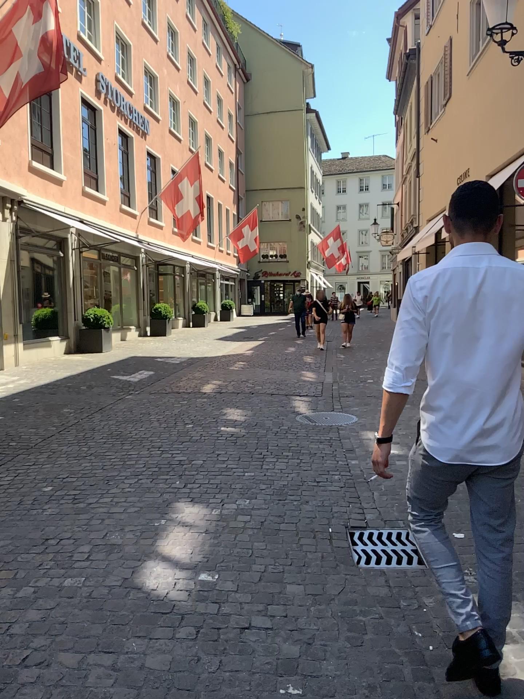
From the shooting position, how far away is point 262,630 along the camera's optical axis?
2.40 m

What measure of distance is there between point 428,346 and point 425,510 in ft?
1.95

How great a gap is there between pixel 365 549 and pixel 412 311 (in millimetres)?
1807

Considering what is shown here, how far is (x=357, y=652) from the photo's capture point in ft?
7.46

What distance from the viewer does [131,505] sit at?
3871mm

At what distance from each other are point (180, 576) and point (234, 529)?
2.08 ft

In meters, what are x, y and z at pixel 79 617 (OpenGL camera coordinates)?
(-0.79, -1.16, -2.50)

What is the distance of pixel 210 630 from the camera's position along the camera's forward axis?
7.86 ft

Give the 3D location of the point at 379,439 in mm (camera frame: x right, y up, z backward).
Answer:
(417, -331, -2096)

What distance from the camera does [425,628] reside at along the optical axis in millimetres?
2439

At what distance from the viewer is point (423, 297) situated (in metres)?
1.89

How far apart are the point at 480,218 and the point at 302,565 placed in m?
1.96

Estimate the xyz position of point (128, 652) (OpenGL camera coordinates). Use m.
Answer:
(-0.52, -1.17, -2.24)

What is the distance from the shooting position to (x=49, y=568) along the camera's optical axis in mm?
2992

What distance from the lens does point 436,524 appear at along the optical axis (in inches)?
81.8

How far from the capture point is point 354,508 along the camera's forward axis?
12.7ft

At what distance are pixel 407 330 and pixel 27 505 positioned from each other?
3.07 m
